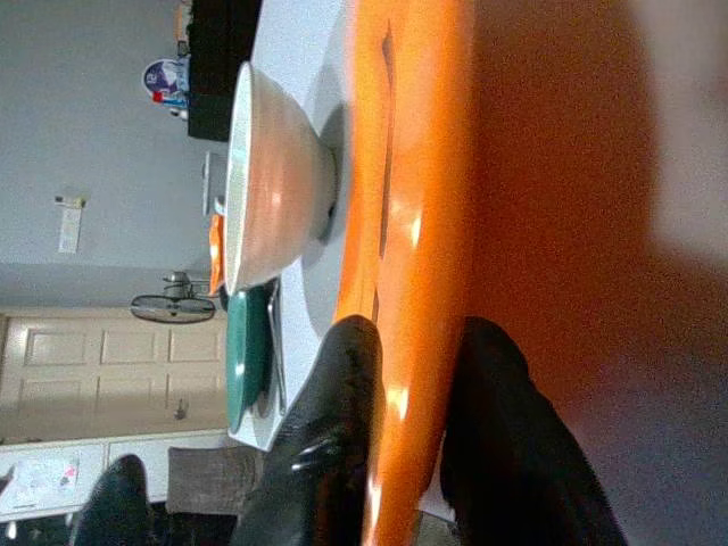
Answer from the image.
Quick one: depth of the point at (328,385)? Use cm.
about 6.9 centimeters
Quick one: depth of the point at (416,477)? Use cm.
about 6.1 centimeters
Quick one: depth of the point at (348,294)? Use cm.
about 21.6 centimeters
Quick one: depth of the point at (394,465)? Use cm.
about 6.0 centimeters
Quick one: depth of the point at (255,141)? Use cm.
about 24.9 centimeters
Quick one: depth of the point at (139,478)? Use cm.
about 21.5 centimeters
